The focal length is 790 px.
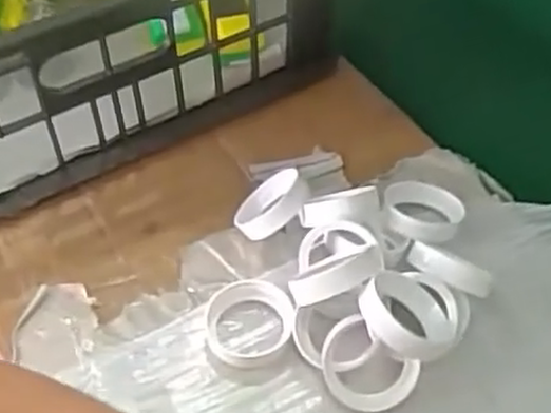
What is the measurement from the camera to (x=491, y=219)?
0.524 metres

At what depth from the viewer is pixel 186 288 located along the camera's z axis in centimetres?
50.3

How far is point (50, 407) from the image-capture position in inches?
13.61

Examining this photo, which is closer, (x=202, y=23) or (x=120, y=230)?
(x=120, y=230)

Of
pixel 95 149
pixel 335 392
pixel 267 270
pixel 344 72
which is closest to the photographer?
pixel 335 392

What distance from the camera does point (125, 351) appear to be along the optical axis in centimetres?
47.0

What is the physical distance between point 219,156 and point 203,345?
0.533 ft

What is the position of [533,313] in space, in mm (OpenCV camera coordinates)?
(159, 66, 483)

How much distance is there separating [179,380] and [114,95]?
0.202 meters

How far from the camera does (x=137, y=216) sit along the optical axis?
1.794 ft

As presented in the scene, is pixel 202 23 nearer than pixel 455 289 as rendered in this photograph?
No

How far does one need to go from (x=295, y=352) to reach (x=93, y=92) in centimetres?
21.5

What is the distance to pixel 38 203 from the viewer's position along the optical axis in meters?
0.550

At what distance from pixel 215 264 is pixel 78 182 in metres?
0.127

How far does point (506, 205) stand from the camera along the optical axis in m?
0.539

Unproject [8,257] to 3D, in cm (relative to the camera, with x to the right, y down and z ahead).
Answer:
(-17.5, 3.4, 51.7)

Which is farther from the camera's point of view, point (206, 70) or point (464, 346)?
point (206, 70)

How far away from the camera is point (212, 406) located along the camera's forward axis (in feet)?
1.466

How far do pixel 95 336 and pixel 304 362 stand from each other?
0.128 m

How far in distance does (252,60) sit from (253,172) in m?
0.097

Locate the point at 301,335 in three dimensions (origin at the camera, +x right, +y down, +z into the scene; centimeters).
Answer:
(1.5, 7.6, 46.0)

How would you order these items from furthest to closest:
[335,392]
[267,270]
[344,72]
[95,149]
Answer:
[344,72] > [95,149] > [267,270] > [335,392]

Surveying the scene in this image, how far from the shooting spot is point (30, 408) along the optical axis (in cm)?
34.2
